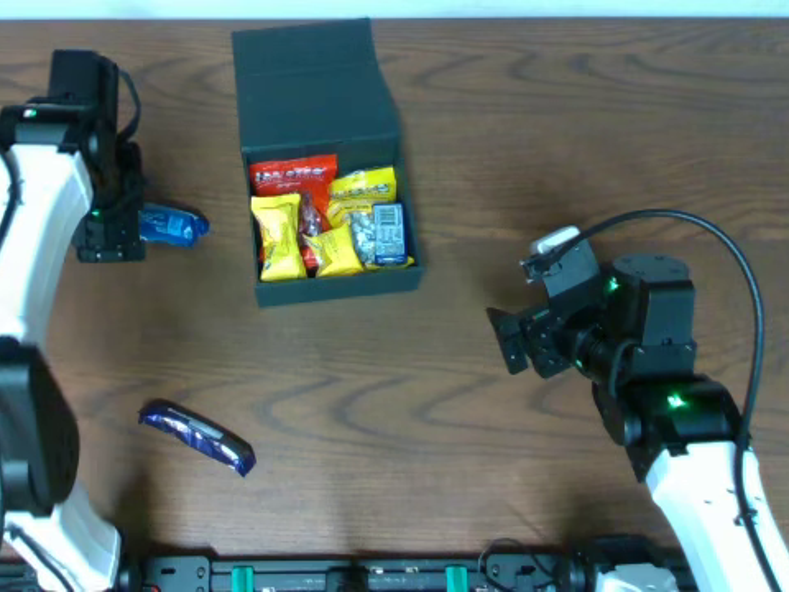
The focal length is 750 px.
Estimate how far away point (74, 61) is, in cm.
64.3
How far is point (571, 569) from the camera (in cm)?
70.0
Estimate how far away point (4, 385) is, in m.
0.437
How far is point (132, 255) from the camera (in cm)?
77.5
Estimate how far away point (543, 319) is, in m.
0.698
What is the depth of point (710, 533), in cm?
49.2
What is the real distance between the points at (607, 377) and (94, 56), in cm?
51.8
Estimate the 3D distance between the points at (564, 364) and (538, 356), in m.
0.032
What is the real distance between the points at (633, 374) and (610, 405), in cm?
3.4
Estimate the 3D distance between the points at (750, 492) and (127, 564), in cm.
52.6
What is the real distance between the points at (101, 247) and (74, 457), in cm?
29.9
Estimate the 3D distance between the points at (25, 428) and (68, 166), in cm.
20.0
